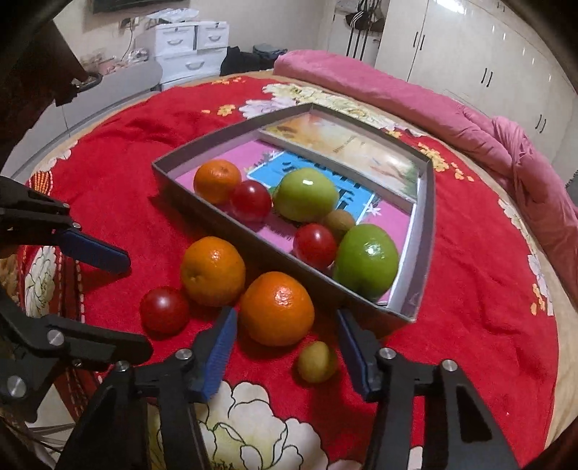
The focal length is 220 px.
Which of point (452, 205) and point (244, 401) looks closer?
point (244, 401)

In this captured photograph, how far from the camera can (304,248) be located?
5.43 inches

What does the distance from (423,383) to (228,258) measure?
0.375 feet

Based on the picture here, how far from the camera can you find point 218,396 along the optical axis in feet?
0.326

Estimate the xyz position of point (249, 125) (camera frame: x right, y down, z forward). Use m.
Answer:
(-0.046, -0.154, 0.235)

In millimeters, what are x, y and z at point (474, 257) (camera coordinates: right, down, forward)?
(208, 5, 180)

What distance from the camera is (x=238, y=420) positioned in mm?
91

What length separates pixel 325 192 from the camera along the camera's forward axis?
0.506 ft

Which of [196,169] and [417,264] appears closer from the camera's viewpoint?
[417,264]

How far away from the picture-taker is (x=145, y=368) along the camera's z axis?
63 millimetres

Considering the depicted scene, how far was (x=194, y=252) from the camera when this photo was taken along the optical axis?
12.0 cm

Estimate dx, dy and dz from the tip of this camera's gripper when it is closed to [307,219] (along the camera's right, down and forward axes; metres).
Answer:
(0.014, -0.061, 0.032)

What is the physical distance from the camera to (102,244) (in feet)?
0.349

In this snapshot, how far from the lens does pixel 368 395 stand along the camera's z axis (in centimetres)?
6.4

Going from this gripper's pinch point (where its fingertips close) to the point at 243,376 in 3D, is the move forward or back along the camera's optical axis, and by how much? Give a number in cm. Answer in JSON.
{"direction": "back", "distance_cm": 2.0}

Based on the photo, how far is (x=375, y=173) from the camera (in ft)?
0.749

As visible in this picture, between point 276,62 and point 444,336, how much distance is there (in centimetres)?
93.2

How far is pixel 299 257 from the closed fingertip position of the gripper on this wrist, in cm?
3.6

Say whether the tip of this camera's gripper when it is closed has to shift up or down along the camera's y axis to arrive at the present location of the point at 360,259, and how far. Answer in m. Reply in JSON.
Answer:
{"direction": "up", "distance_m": 0.033}

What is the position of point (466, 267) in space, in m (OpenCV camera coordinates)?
(0.181, 0.014, 0.170)

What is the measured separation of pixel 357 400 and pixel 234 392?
6.9 centimetres

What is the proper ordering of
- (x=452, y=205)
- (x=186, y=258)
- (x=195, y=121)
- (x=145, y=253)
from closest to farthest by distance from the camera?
(x=186, y=258) → (x=145, y=253) → (x=452, y=205) → (x=195, y=121)

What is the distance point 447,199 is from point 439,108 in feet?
1.692

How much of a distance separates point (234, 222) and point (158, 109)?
1.194 feet

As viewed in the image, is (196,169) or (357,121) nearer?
(196,169)

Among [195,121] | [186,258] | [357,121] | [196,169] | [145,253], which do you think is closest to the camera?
[186,258]

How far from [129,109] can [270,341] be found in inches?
20.29
